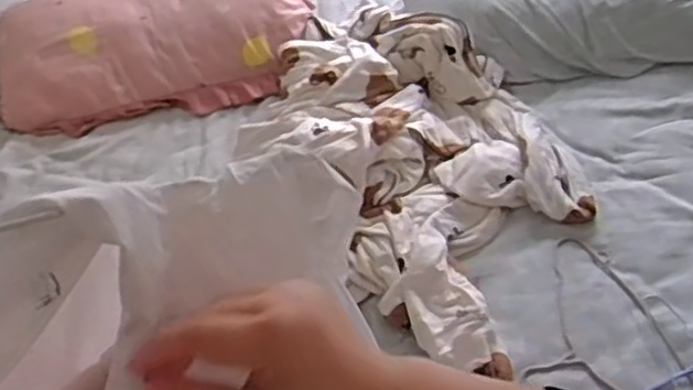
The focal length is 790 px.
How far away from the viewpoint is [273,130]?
1.397m

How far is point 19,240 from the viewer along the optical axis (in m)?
0.402

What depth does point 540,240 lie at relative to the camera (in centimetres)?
134.2

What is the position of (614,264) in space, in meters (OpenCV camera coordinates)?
(0.448, 0.117, 1.318)

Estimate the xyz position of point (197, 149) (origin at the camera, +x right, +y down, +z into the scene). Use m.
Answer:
(-0.288, -0.088, 1.537)

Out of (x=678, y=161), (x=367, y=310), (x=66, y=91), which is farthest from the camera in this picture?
(x=66, y=91)

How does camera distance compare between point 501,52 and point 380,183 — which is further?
point 501,52

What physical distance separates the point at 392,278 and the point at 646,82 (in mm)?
776

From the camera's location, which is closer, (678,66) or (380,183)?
(380,183)

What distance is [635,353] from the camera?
3.818ft

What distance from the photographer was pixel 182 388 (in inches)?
14.98

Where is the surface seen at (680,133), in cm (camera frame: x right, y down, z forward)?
(64.3, -11.8, 151.4)

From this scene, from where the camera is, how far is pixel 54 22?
5.611 ft

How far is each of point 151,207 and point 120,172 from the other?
3.985 ft

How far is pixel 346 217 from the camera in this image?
0.578 m

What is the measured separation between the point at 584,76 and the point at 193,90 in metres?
0.825

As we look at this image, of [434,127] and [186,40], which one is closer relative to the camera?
[434,127]

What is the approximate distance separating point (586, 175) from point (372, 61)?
0.466 m

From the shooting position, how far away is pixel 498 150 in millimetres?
1428

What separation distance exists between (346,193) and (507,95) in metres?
1.111

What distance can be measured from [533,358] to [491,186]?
1.126ft

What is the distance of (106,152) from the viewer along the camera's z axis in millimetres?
1580

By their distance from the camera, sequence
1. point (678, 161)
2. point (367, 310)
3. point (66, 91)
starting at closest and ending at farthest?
point (367, 310) < point (678, 161) < point (66, 91)
